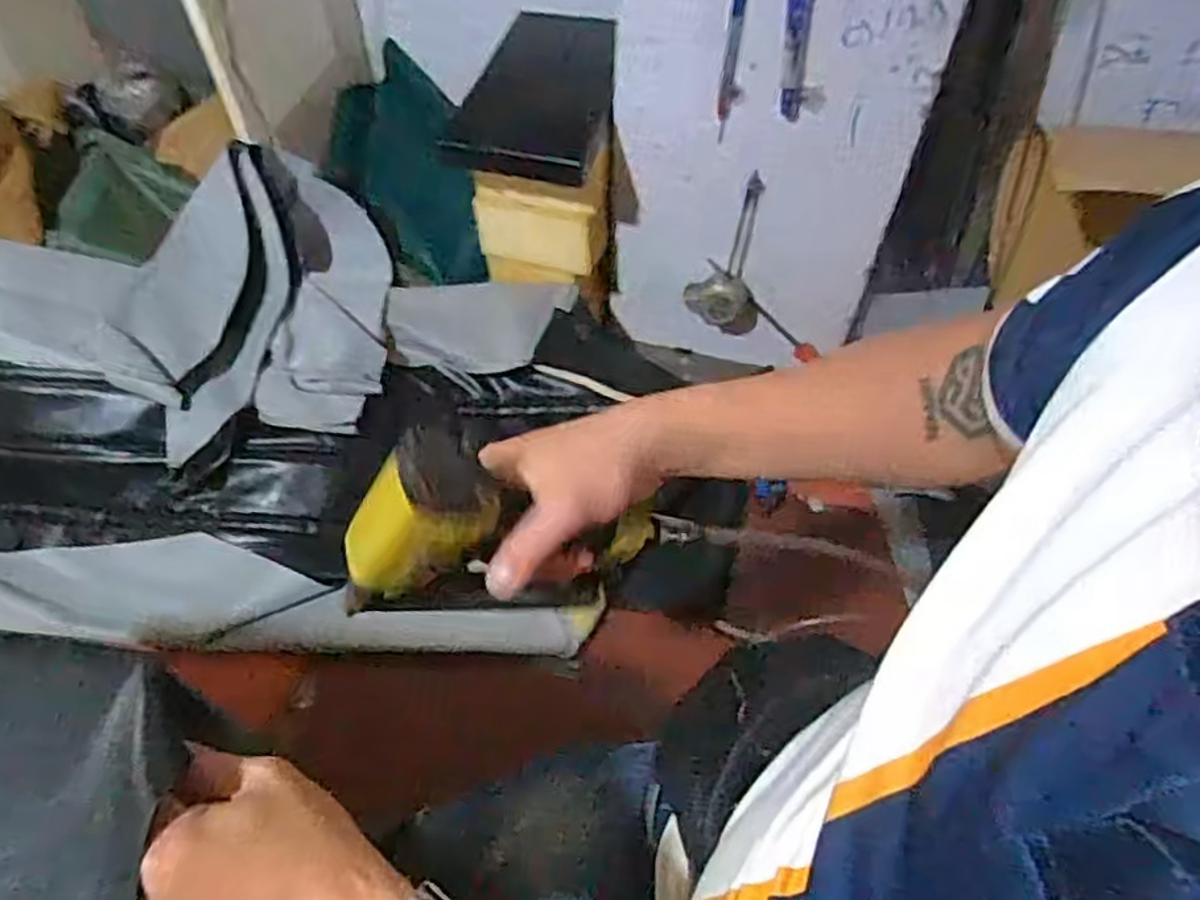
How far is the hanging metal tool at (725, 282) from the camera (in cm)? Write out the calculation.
Edges: (764, 182), (690, 311)
Physical size across the line of sight ≈ 18.7 cm
Size in pixels = sqrt((764 - 690)^2 + (311 - 182)^2) = 149 px
Focal length ≈ 820 px
Depth = focal length * physical size / size in pixels = 820 * 18.7 / 149 = 102.9 cm
